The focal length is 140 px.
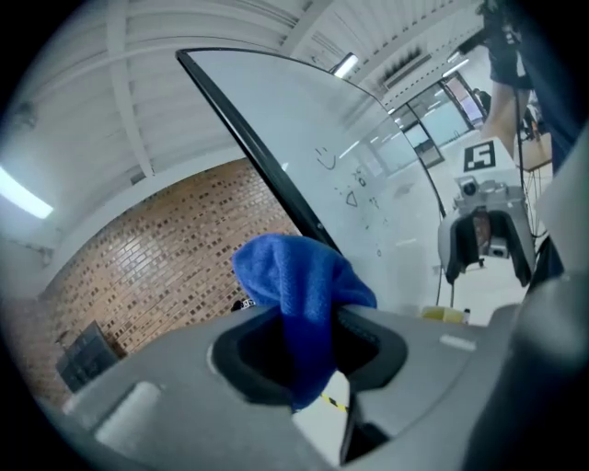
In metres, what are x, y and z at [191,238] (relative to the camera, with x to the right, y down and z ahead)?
(-1.113, 0.021, 1.203)

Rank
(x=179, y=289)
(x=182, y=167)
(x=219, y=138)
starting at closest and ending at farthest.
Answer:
(x=179, y=289)
(x=182, y=167)
(x=219, y=138)

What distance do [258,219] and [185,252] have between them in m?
0.883

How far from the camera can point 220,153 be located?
168.0 cm

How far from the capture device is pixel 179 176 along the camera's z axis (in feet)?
4.276

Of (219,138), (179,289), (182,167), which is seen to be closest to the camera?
(179,289)

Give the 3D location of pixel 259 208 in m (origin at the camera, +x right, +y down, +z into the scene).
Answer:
(-0.528, -0.360, 1.708)

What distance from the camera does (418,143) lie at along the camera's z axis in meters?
3.776

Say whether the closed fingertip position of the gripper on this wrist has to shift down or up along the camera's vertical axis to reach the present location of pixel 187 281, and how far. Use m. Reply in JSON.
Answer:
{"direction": "down", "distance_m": 0.373}

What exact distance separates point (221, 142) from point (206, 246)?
1.605 meters

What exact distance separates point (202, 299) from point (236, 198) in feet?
3.867

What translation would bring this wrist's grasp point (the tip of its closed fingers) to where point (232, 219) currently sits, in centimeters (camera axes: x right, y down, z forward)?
(-79.6, -25.1, 137.5)

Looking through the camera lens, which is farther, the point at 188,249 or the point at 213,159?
the point at 213,159

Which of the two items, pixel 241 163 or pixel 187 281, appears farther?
pixel 241 163

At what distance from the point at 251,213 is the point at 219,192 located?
1.533 feet

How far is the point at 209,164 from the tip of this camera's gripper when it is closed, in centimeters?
216.9

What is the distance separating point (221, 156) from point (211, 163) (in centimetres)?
19.3

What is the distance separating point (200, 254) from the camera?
121.4cm

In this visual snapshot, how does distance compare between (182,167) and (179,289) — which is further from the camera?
(182,167)

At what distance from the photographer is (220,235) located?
4.486 ft

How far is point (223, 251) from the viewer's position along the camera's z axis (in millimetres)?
1344

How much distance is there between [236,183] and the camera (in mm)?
1618

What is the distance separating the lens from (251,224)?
1.590 meters

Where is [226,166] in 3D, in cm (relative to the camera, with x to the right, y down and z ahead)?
(-99.5, -93.1, 161.5)

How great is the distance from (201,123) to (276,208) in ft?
4.905

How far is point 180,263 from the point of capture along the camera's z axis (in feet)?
3.580
